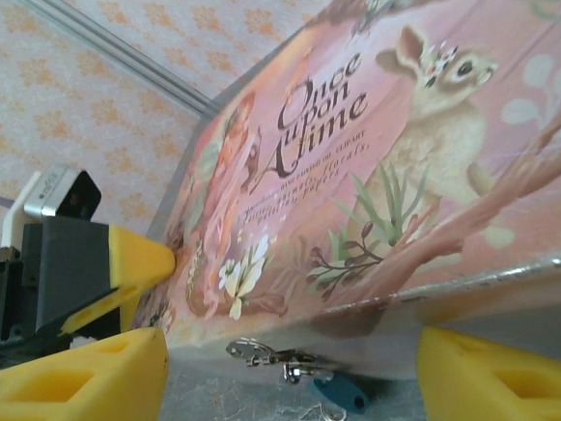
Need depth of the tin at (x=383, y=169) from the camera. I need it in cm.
About 10.6 cm.
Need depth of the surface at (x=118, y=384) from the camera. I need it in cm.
About 7.1 cm.
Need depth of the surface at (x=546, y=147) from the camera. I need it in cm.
About 6.9 cm.
